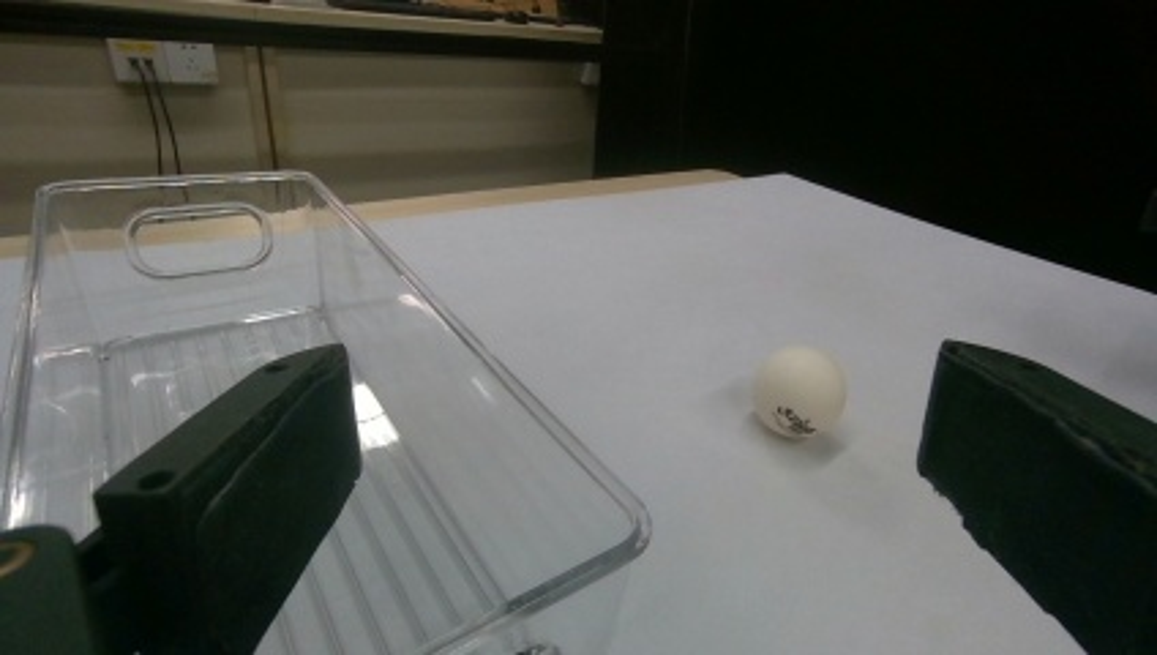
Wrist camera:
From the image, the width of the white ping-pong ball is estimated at 3.7 centimetres.
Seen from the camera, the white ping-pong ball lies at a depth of 24.3 centimetres.
